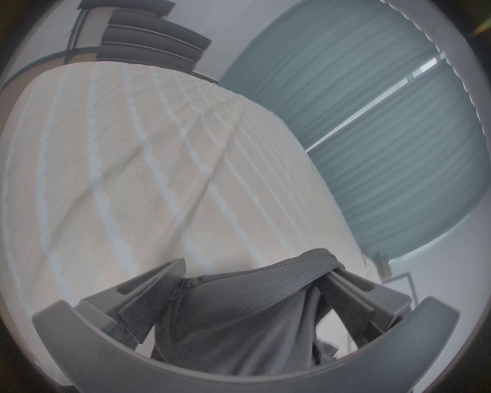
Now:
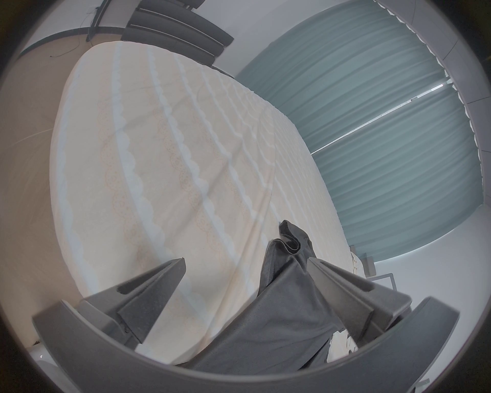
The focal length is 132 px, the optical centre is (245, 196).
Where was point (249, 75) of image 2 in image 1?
[234, 76]
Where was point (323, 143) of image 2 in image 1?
[319, 136]
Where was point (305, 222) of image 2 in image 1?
[283, 251]
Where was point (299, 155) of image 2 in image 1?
[285, 150]
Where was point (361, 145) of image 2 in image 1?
[362, 134]
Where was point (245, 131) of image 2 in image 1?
[166, 125]
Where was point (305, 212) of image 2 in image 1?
[284, 234]
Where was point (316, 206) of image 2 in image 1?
[310, 217]
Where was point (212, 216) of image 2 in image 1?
[59, 273]
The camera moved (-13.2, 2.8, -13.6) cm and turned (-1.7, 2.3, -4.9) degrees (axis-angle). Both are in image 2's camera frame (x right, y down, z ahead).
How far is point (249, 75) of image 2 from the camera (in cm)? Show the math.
Same point in image 1: (234, 76)
Lens distortion: too large to triangulate
Estimated depth ≈ 152.2 cm
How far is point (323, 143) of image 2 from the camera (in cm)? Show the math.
Same point in image 1: (319, 136)
Lens distortion: too large to triangulate
Estimated depth ≈ 132.1 cm
